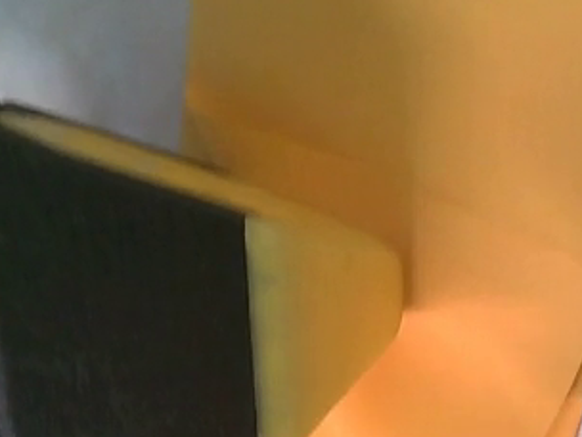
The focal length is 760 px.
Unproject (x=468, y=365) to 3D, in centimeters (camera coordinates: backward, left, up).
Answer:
(-12.5, -3.0, -2.5)

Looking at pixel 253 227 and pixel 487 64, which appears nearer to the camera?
pixel 253 227

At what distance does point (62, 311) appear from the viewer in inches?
3.39

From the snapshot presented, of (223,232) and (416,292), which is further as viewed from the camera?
(416,292)

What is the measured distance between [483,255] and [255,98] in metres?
0.055

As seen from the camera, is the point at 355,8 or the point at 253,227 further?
the point at 355,8

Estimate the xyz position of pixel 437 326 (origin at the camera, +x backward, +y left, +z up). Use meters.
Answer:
(-0.128, -0.025, -0.019)

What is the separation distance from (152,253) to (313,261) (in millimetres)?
22

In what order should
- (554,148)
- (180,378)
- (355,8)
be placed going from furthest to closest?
(355,8) → (554,148) → (180,378)

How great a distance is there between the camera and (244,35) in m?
0.150

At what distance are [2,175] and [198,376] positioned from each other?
0.099 ft

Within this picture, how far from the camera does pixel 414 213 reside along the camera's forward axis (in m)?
0.129

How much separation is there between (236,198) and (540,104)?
4.7 centimetres

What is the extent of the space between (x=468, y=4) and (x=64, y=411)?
8.2 centimetres

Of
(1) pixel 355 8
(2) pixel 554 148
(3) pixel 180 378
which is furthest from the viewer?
(1) pixel 355 8

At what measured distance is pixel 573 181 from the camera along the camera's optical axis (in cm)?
11.0

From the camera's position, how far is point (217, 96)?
156mm

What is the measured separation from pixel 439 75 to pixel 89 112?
0.091 metres

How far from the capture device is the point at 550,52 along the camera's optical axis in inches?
4.36

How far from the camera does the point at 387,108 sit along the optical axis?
0.427 ft

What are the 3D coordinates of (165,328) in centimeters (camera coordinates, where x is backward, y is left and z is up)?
(-9.0, 1.4, -1.3)

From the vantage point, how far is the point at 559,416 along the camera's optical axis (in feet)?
0.375

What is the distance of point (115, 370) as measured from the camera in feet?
0.290
